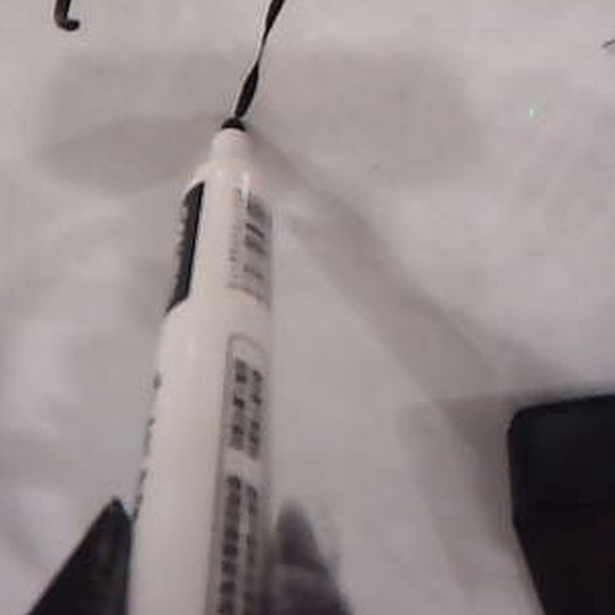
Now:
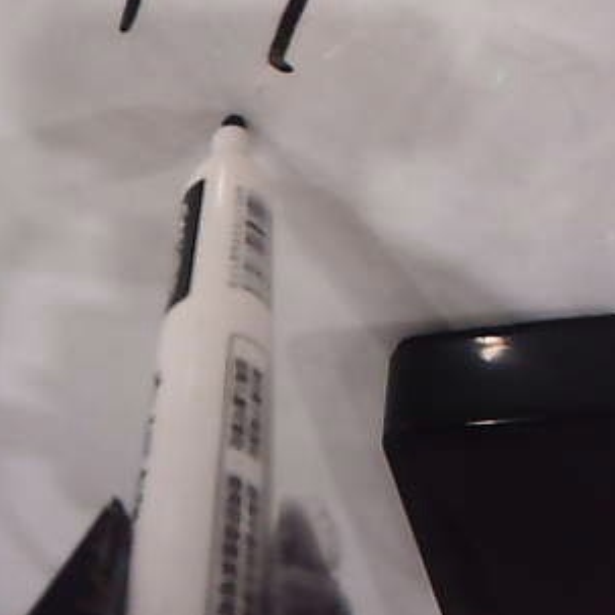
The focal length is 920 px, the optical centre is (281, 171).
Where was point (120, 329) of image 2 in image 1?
hidden
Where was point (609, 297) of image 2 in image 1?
out of view
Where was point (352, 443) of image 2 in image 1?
[463, 516]
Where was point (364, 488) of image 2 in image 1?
[475, 561]
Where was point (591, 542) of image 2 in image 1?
out of view
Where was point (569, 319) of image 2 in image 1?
out of view
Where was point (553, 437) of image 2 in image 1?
out of view
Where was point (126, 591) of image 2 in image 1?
on the gripper
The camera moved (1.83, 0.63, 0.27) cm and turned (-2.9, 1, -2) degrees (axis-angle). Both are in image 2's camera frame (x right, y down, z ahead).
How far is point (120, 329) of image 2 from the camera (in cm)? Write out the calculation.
Match in image 1: hidden, so can't triangulate
Depth ≈ 20.4 cm
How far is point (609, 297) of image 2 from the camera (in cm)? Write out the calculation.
Match in image 1: out of view, so can't triangulate
Depth ≈ 17.1 cm
